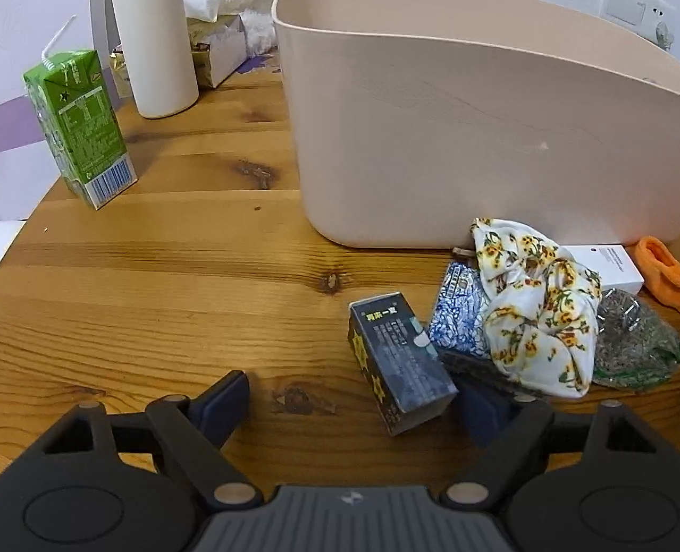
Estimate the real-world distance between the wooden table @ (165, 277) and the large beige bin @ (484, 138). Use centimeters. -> My estimate is 17.3 cm.
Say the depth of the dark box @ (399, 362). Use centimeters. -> It's roughly 14.2 cm from the lens.
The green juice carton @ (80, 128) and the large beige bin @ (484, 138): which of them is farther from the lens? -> It would be the green juice carton.
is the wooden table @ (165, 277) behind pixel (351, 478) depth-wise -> yes
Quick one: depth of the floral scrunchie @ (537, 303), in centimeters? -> Roughly 13.6 cm from the viewpoint.
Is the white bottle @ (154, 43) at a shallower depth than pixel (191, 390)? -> no
